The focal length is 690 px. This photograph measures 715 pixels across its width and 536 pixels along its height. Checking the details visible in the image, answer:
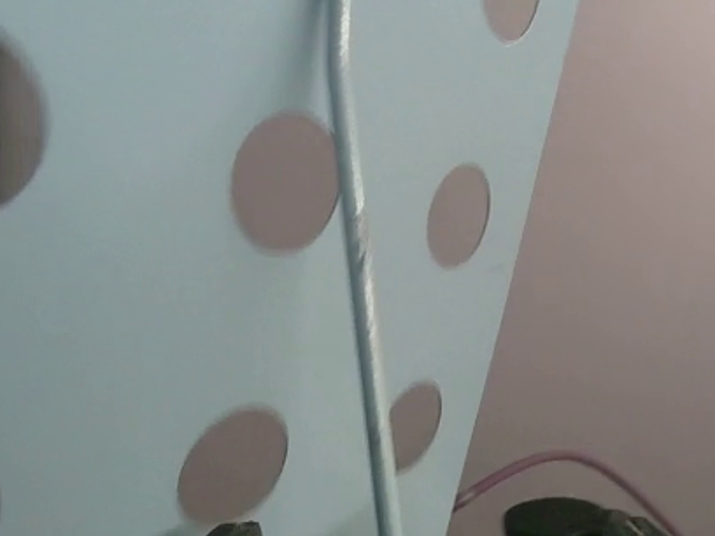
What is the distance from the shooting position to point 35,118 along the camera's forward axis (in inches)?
2.81

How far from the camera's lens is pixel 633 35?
550mm

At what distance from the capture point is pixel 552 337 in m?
0.586

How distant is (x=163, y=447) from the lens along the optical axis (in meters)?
0.091

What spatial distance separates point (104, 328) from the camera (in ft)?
0.264

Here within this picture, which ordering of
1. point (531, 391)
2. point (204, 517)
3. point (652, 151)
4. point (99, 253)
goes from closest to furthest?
point (99, 253) → point (204, 517) → point (652, 151) → point (531, 391)

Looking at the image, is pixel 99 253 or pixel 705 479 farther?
pixel 705 479

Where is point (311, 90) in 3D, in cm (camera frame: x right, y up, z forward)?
(-0.6, 2.5, 9.8)

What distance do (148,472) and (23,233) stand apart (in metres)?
0.036

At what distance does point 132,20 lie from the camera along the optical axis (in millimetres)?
76

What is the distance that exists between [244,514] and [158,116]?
6.4cm

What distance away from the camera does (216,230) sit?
90mm

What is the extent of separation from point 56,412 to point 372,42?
6.7cm

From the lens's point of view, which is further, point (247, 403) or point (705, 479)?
point (705, 479)

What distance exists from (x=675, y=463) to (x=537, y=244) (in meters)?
0.228

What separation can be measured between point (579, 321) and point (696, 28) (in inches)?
10.06

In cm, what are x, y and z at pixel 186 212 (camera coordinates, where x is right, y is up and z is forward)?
(-2.0, 0.7, 8.6)

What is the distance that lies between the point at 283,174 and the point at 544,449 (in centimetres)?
56.1

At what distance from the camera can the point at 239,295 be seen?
9.6 centimetres

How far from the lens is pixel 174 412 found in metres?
0.092

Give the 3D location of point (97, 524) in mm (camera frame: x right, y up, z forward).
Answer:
(-32, -32, 86)

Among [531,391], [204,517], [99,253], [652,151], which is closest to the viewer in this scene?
[99,253]
